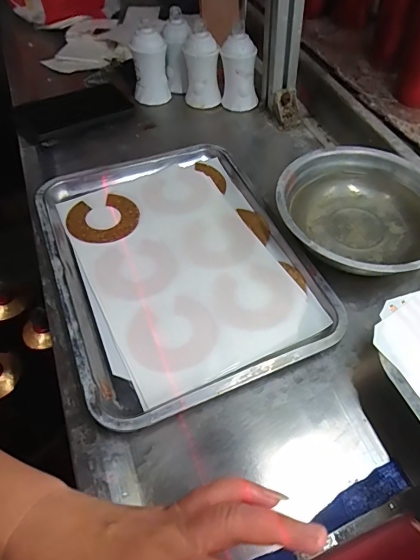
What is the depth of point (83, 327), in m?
0.45
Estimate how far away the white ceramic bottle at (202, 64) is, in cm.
66.4
